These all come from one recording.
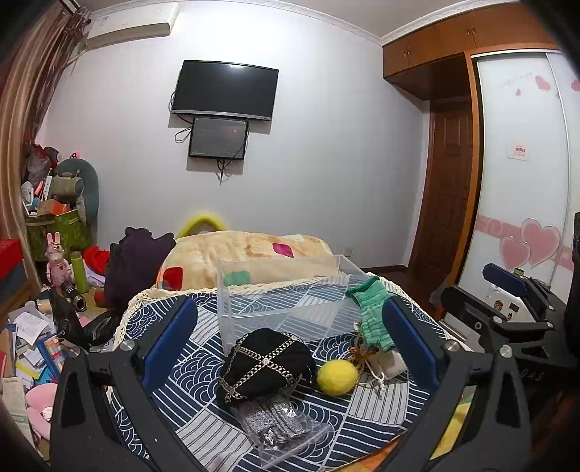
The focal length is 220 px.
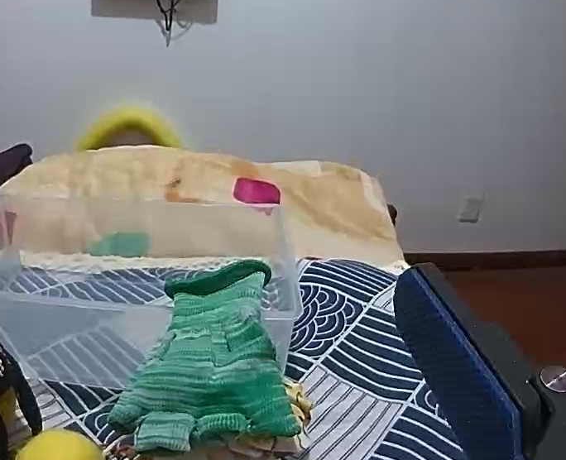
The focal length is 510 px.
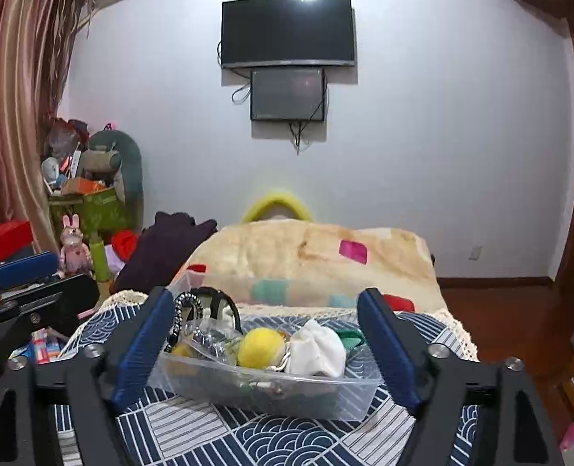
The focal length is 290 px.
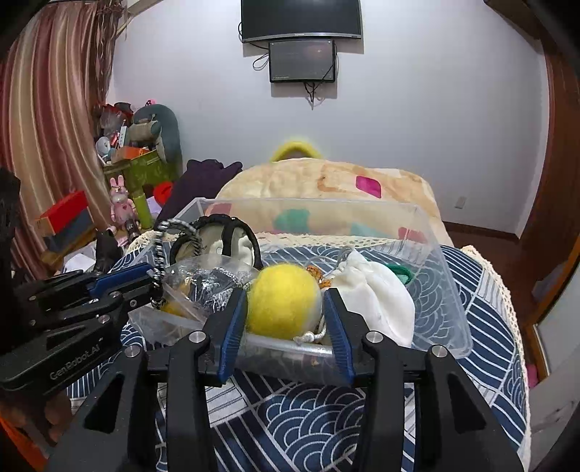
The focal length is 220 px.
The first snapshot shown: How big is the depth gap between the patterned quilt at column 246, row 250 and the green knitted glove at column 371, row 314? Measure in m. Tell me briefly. Looks like 0.584 m.
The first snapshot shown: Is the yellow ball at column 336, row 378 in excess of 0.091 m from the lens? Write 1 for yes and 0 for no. 1
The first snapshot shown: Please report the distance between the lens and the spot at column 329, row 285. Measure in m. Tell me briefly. Around 0.472 m.
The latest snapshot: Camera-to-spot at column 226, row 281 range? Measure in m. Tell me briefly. Somewhere near 0.138 m.
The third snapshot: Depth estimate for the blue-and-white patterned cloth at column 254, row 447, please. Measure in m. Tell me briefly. Depth: 0.208 m.
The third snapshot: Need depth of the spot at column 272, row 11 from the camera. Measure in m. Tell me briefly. Looks like 1.211 m.
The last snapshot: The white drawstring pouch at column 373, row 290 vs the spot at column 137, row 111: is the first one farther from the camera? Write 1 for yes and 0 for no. 0
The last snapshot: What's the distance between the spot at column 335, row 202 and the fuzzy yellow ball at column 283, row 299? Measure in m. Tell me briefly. Straight line: 0.142 m.
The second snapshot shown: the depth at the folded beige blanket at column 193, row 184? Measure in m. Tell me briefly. Somewhere near 0.881 m.
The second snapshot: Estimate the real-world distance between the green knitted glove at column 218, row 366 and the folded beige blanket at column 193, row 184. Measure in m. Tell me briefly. Approximately 0.697 m.
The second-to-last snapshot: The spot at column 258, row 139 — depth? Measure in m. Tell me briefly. Maybe 1.538 m.
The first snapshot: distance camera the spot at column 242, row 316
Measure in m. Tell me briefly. Looks like 0.253 m.
